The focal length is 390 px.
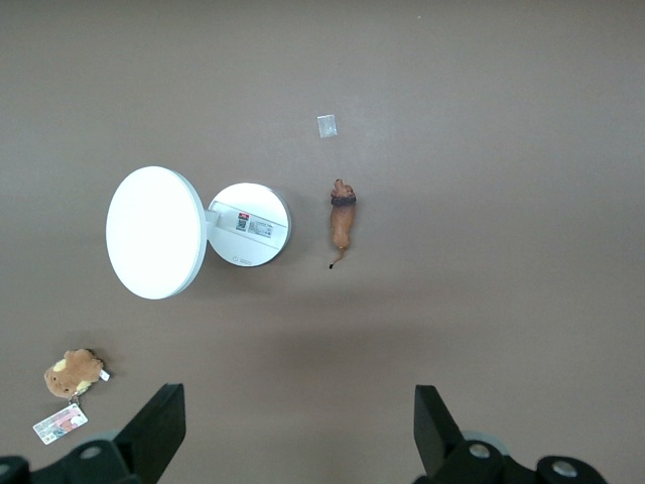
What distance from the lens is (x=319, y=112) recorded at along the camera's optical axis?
0.558 metres

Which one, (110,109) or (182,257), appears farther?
(110,109)

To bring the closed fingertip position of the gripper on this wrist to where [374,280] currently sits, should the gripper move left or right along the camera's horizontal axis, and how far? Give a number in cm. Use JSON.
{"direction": "right", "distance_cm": 8.3}

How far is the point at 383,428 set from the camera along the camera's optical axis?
608mm

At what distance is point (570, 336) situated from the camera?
57.9 centimetres

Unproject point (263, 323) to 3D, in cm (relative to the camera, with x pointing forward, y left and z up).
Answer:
(59.7, 9.5, -11.7)

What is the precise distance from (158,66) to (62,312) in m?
0.405

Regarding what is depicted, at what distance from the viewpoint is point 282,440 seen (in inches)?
24.30

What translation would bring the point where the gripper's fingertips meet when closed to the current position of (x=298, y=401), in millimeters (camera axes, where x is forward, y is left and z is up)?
(444, 32, -180)

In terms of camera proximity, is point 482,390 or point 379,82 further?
point 482,390

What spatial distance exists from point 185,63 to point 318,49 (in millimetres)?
192

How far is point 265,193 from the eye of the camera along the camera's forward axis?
539mm

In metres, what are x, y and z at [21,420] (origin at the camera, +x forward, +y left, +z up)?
(0.633, 0.496, -0.285)

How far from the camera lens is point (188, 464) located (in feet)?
2.064

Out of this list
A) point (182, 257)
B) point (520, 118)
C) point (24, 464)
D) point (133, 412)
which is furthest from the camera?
point (133, 412)

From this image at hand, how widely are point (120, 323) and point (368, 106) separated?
50.0 centimetres

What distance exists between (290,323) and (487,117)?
0.413m

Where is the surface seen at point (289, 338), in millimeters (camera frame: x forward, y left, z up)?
(598, 55, -140)

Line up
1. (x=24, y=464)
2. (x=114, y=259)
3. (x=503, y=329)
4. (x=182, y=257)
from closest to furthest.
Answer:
(x=24, y=464) < (x=182, y=257) < (x=114, y=259) < (x=503, y=329)

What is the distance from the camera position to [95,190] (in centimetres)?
58.4

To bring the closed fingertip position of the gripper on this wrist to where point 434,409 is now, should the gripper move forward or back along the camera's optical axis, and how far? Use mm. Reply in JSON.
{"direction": "back", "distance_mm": 37}

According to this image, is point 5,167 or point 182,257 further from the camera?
point 5,167

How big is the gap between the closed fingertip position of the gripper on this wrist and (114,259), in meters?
0.273

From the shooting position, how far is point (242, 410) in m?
0.614

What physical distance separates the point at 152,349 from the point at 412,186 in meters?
0.471

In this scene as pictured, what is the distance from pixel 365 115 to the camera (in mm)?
556

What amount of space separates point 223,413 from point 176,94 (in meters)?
0.492
